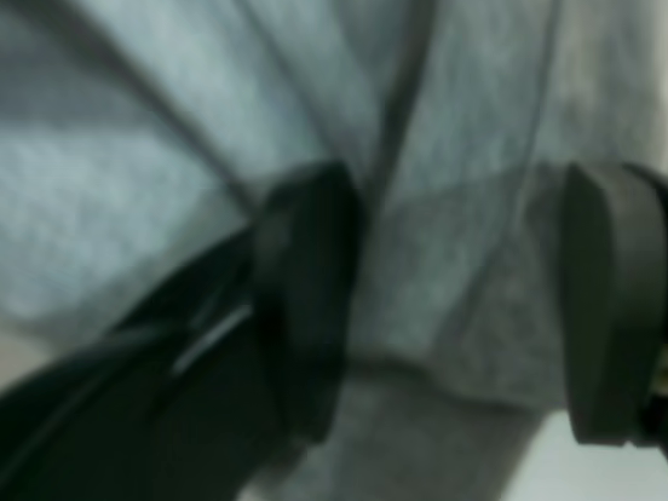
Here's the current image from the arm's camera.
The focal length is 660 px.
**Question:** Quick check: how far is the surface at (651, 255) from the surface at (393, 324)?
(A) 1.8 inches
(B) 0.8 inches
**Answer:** A

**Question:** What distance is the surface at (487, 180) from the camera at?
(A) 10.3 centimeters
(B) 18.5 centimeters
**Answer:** A

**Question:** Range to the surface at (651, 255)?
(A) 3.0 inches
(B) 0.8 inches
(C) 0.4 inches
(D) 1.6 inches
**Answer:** A

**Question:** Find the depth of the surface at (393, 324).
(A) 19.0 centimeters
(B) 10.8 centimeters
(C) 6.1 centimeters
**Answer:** B

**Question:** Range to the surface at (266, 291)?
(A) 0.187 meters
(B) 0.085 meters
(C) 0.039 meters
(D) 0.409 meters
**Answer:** B

